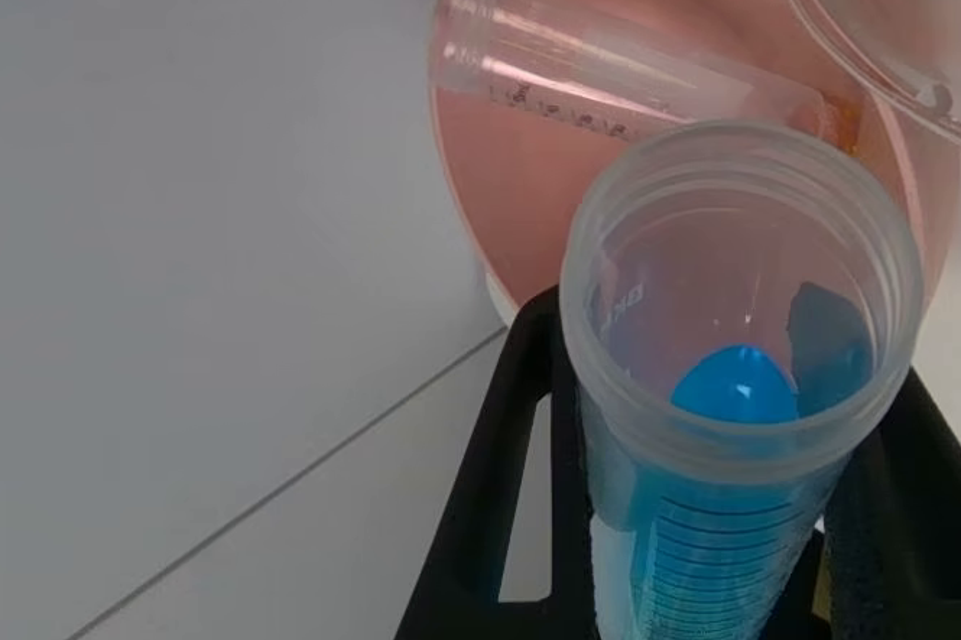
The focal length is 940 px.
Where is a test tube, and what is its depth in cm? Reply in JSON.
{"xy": [542, 52], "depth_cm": 22.7}
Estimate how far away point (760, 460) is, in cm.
9.1
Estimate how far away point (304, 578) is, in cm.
43.0
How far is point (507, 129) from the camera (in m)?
0.282
